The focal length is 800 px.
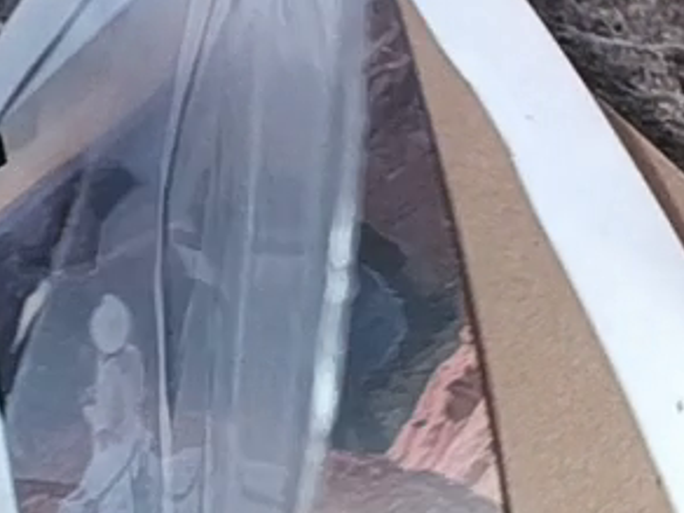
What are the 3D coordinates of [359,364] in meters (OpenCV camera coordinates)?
(0.005, 0.028, 0.207)

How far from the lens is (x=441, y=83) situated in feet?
0.669

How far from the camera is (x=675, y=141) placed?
165mm

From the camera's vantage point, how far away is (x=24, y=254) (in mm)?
337

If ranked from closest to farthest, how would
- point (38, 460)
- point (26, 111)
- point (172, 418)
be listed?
1. point (172, 418)
2. point (38, 460)
3. point (26, 111)

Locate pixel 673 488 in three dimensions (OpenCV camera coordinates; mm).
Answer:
(68, 46, 150)

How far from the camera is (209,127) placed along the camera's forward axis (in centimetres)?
25.7

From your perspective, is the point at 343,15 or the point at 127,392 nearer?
the point at 343,15

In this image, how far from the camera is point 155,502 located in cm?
24.9

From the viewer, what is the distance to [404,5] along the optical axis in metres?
0.215

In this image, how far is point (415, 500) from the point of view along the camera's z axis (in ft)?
0.621

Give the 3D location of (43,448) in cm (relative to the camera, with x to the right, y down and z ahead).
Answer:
(-12.0, 7.8, 30.2)

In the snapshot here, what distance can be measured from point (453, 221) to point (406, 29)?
57 millimetres

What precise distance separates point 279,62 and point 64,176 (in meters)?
0.134

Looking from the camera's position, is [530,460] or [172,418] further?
[172,418]

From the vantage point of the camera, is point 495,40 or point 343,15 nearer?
point 495,40

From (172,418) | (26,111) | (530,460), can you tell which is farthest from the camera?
(26,111)

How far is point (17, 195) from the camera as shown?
350mm

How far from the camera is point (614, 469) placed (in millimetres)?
159

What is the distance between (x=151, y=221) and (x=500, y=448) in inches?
5.96

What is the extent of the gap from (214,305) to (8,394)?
0.481ft

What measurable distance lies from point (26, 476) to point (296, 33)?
0.210m

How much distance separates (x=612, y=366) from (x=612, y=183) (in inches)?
1.53
